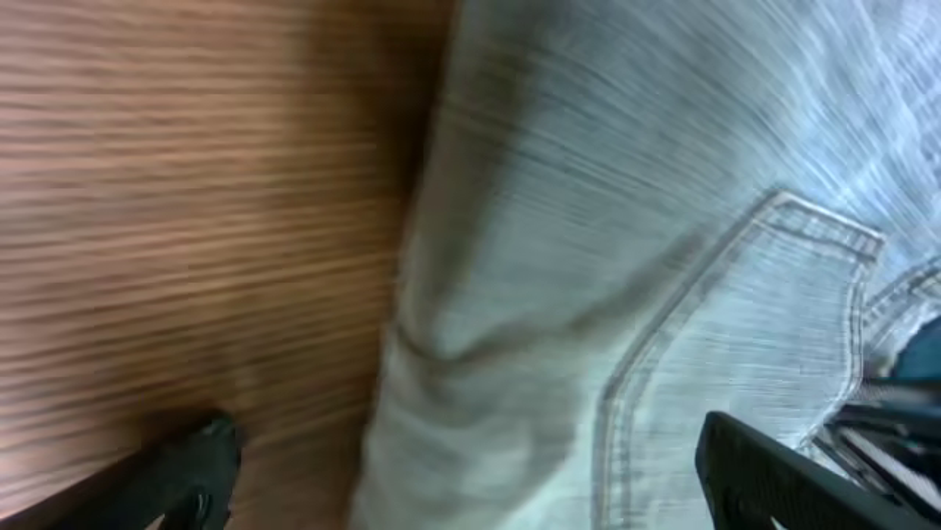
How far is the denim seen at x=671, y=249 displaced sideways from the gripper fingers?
That's 0.06 metres right.
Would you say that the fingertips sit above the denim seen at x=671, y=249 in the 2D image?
No.
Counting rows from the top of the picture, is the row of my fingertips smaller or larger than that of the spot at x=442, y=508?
The row number is smaller for the fingertips.
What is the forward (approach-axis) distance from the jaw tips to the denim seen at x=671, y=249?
Roughly 0.06 metres.
